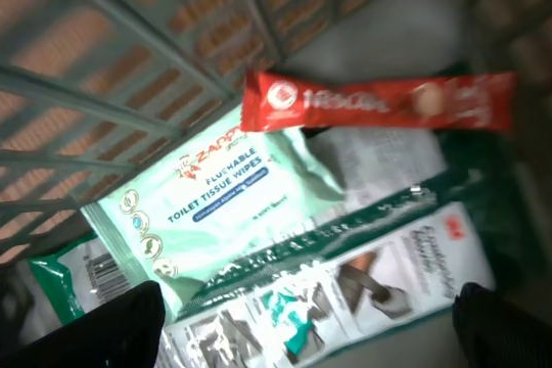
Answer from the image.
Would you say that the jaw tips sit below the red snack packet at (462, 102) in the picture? Yes.
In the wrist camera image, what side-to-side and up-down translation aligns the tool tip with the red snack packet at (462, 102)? Just 3.5 inches right and 1.2 inches up.
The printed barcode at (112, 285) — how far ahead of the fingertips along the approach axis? About 3.2 inches, forward only.
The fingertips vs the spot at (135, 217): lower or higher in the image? The fingertips are lower in the image.
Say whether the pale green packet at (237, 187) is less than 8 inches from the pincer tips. yes
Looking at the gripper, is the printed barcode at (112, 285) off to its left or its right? Left, judging by the image.
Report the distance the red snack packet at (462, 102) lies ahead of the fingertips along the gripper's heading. 4.7 inches or so.
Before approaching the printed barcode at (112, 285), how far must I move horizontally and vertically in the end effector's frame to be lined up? Move the gripper 4.7 inches left and 2.8 inches down.
